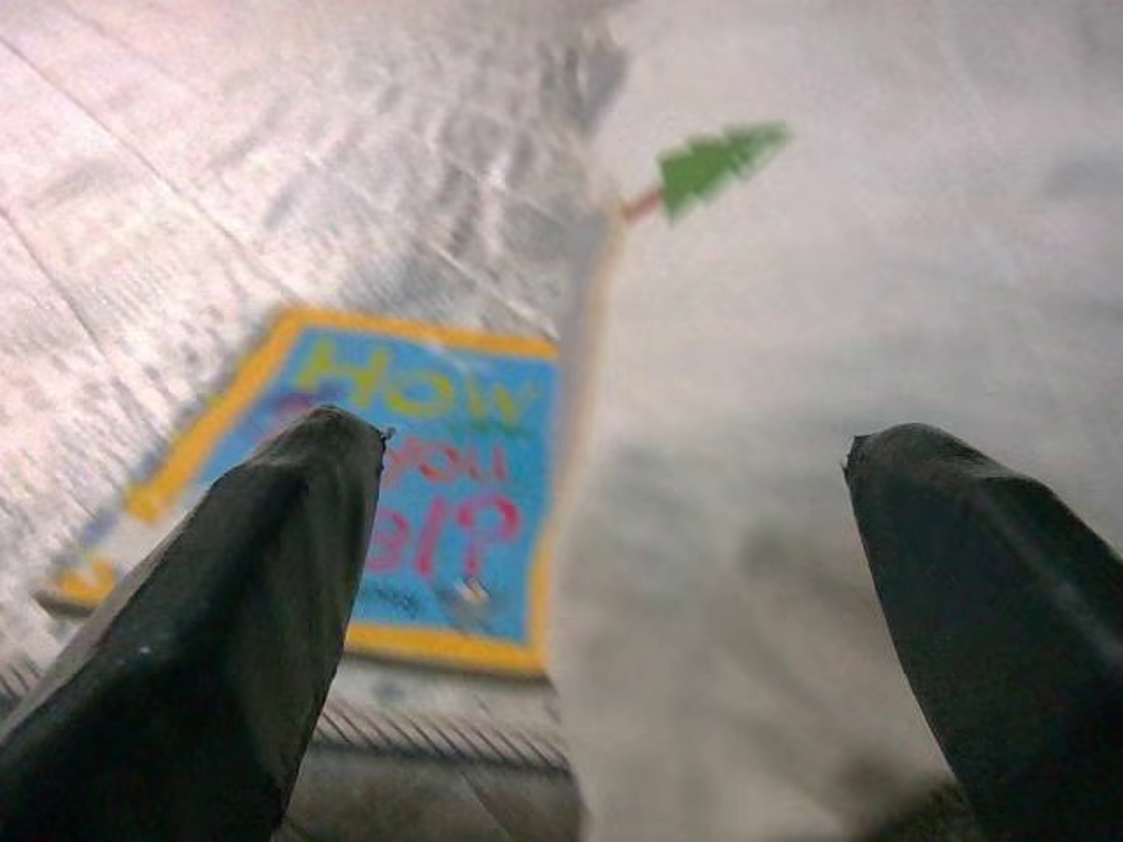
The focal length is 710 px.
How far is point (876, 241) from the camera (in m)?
0.19
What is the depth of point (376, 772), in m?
0.20
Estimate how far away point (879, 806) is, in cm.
17.4
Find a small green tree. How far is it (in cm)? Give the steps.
Position in the image: (720, 165)
Opposite edges: (659, 191), (780, 123)
Size in pixels = √((780 - 659)² + (191 - 123)²) = 139 px
Actual size ≈ 4.4 cm
Depth = focal length × actual size / size in pixels = 710 × 4.4 / 139 = 22.5 cm
